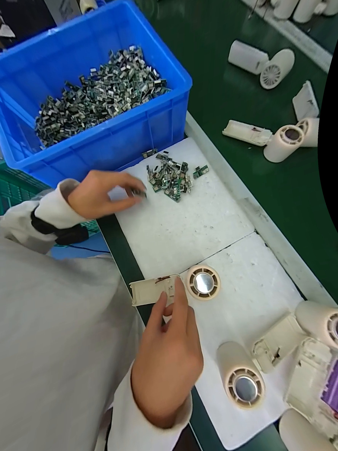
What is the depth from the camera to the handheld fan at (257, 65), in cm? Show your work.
Edges: (228, 58), (291, 68)
True span across the view ~ 17.1 cm
Span in the image = sqrt((291 - 228)**2 + (68 - 58)**2) = 64 px
Focal length ~ 150 px
Distance = focal length * true span / span in the image = 150 * 17.1 / 64 = 40.1 cm
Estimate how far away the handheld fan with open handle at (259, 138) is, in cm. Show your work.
Edges: (221, 132), (303, 139)
True span across the view ~ 19.7 cm
Span in the image = sqrt((303 - 221)**2 + (139 - 132)**2) = 82 px
Distance = focal length * true span / span in the image = 150 * 19.7 / 82 = 36.0 cm
